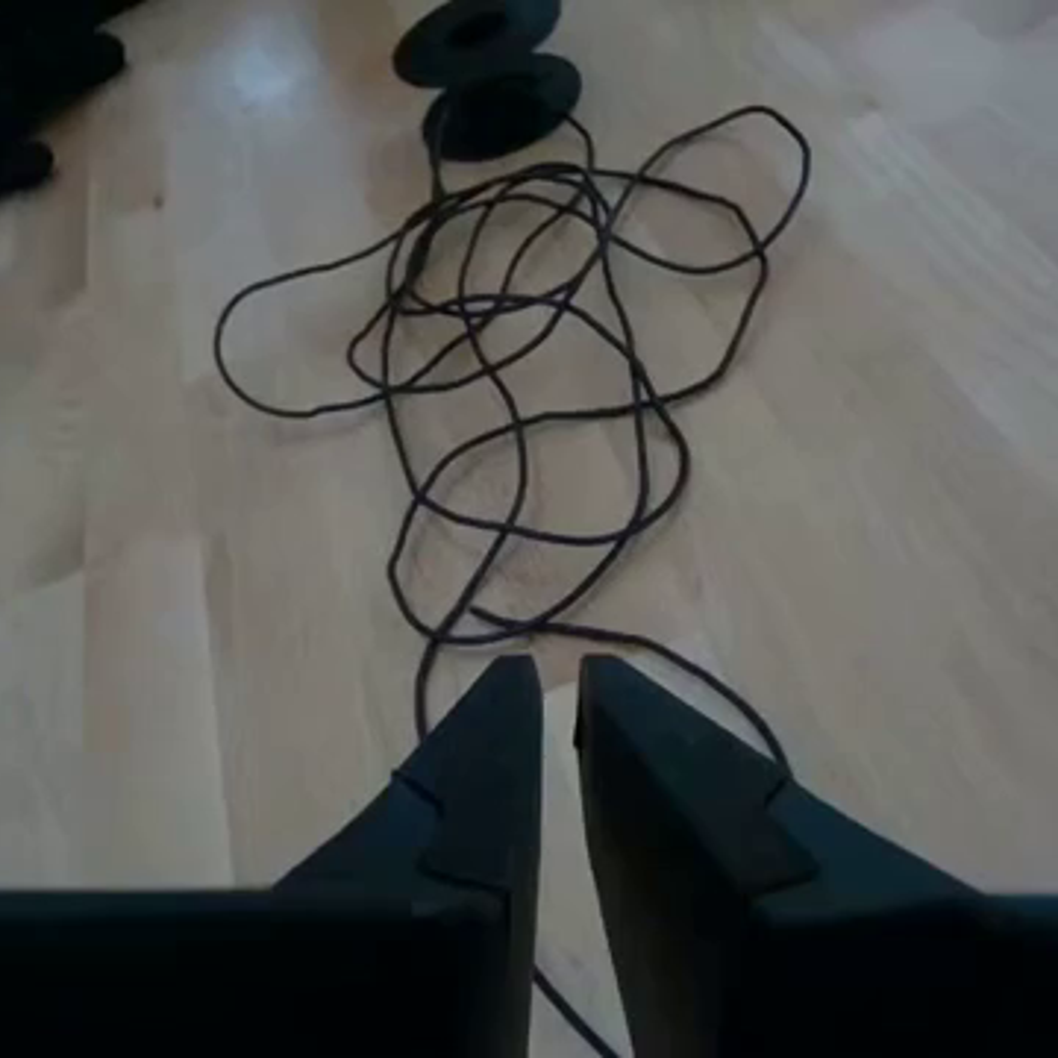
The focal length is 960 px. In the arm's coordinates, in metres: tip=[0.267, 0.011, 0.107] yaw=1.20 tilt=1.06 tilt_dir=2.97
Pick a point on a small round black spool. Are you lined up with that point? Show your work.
Small round black spool: at (501, 113)
Where the gripper would land if lowered straight down: (699, 948)
Gap right in the picture ≈ -0.029 m
Gap up in the picture ≈ 0.307 m
Picture right, in the arm's axes = (cos(yaw), sin(yaw)) = (cos(1.20), sin(1.20)) = (0.362, 0.932)
Picture up, in the arm's axes = (-sin(yaw), cos(yaw)) = (-0.932, 0.362)
Move = gap right × picture right + gap up × picture up = -0.029 × (0.362, 0.932) + 0.307 × (-0.932, 0.362) = (-0.297, 0.084) m
New position = tip + move = (0.267, 0.011) + (-0.297, 0.084) = (-0.030, 0.095) m
Distance to move = √((-0.297)² + 0.084²) = 0.309 m
Lined up (within 0.02 m)? 0.309 ≥ 0.02, so no
